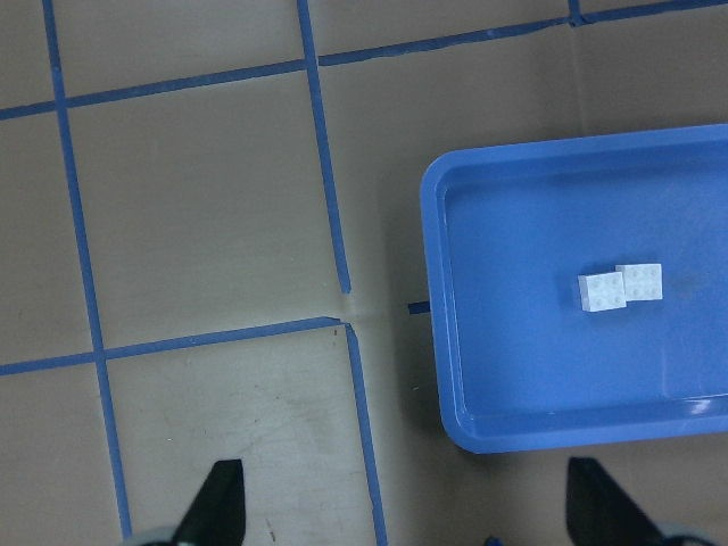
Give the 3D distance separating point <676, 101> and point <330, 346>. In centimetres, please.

39.0 cm

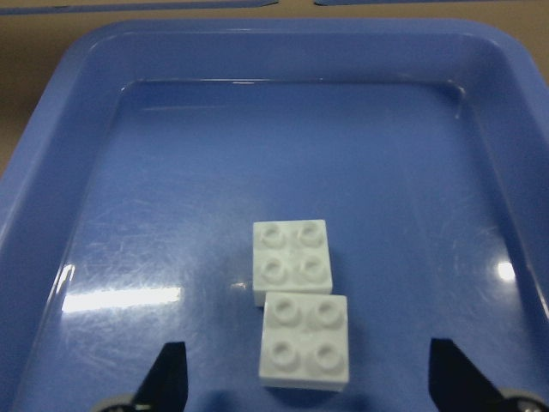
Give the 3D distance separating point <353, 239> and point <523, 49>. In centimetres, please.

15.1 cm

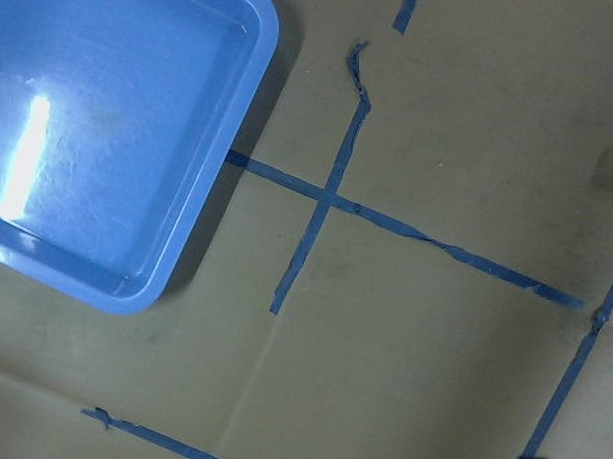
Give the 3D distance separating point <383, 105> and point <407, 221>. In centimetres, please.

9.1 cm

